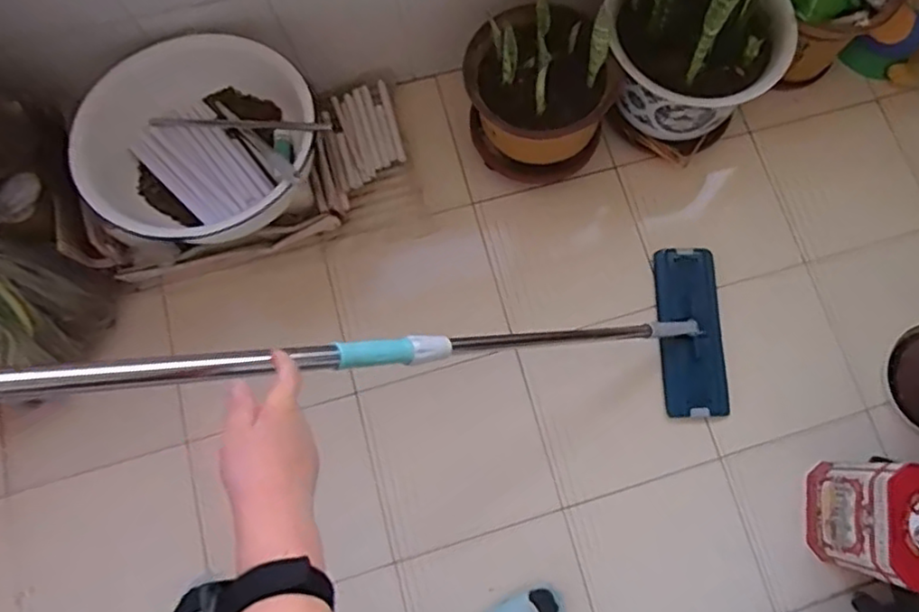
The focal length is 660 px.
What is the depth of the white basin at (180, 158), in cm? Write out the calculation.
Edge pixels: (69, 136), (313, 138)
Physical size ≈ 38.1 cm
Size in pixels = √((313 - 69)² + (138 - 136)²) = 244 px
Distance from the camera = focal length × physical size / size in pixels = 660 × 38.1 / 244 = 103.1 cm
